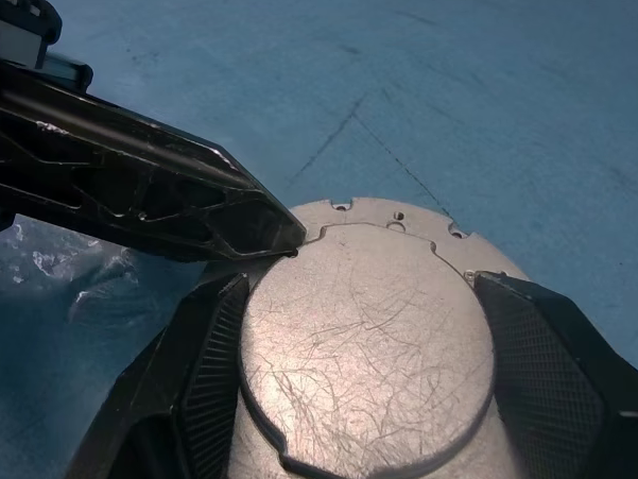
Taking the spot at pixel (308, 185) as the reference, the spot at pixel (425, 82) is farther away by 5.2 centimeters.
Measured point to point, the spot at pixel (202, 194) and the spot at pixel (308, 185) are 9.3 centimeters apart.
Comparing the spot at pixel (16, 259) with the spot at pixel (443, 118), the object at greater depth is the spot at pixel (443, 118).
Measured in 3D, the distance from the spot at pixel (85, 250) to the spot at pixel (443, 118) is 17.3 centimeters.
